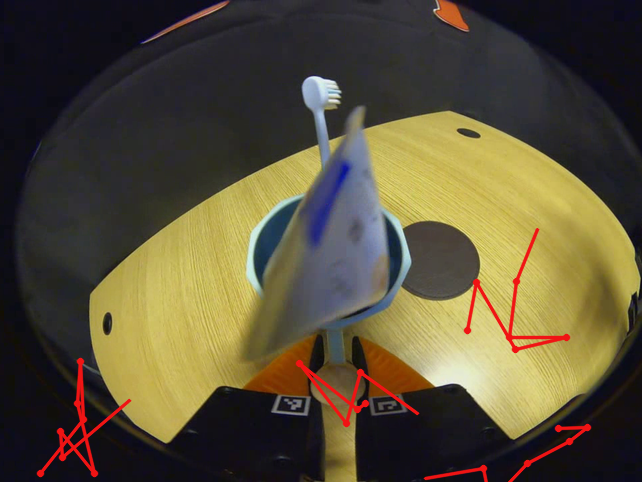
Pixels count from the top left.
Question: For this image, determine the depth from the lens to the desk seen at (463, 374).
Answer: 4.7 inches

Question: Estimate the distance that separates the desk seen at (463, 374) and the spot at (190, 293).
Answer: 12.6 inches

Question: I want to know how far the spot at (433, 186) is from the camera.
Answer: 9.9 inches

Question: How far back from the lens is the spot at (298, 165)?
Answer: 13.5 inches

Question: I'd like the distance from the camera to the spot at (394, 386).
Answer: 2.9 inches

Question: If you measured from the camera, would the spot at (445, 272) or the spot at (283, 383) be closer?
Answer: the spot at (283, 383)

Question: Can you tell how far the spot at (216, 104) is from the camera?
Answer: 8.5 inches

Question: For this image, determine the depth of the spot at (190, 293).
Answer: 9.3 inches

